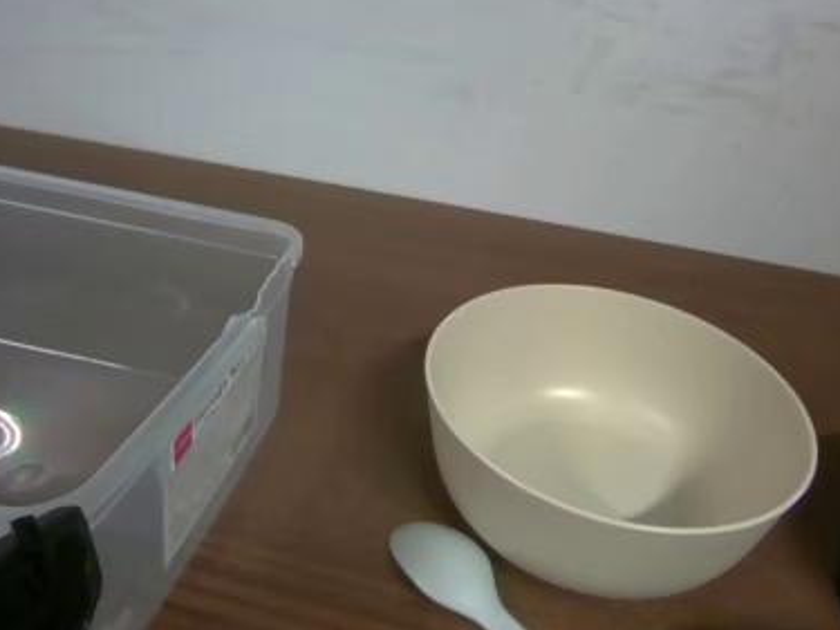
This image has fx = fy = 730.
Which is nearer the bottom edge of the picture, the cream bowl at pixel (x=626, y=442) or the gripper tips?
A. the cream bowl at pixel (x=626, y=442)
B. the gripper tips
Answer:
B
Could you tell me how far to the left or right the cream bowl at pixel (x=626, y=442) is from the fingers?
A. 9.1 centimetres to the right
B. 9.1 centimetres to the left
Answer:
A
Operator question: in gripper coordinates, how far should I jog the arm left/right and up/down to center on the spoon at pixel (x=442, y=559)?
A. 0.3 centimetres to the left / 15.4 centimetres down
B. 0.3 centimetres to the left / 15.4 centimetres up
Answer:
A
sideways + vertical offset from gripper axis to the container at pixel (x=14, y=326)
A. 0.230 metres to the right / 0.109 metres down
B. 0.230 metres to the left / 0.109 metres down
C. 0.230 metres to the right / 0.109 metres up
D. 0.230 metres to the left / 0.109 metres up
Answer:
B
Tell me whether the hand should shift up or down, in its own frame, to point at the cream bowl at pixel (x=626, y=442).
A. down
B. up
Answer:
A
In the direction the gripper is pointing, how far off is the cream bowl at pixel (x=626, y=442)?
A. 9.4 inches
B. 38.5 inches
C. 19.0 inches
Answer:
A
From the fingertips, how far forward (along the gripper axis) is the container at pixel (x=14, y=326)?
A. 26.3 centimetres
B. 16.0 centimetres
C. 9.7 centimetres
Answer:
A
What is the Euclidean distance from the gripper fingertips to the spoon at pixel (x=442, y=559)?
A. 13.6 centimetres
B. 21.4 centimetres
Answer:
B
